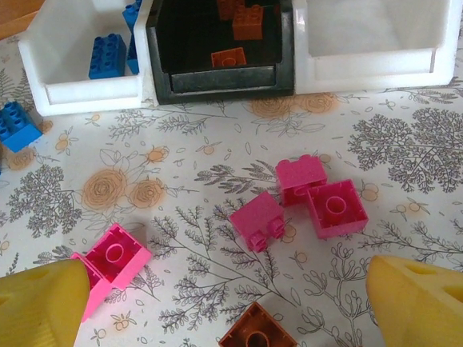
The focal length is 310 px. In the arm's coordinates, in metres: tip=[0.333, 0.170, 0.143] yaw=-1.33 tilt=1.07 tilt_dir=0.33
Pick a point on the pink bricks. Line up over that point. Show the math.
Pink bricks: at (309, 181)
Spot straight below the gripper: (258, 323)
Gap right in the image: about 0.042 m
Gap up in the image: about 0.082 m
Image right, in the arm's axes = (cos(yaw), sin(yaw)) = (cos(-1.33), sin(-1.33)) = (0.238, -0.971)
Image up, in the arm's axes = (-sin(yaw), cos(yaw)) = (0.971, 0.238)
Move = gap right * image right + gap up * image up = 0.042 * (0.238, -0.971) + 0.082 * (0.971, 0.238) = (0.090, -0.021) m
Target = tip + move = (0.333, 0.170) + (0.090, -0.021) = (0.423, 0.149) m
Length of the move = sqrt(0.090^2 + (-0.021)^2) = 0.092 m
Lined up already (within 0.02 m)? 0.092 >= 0.02, so no
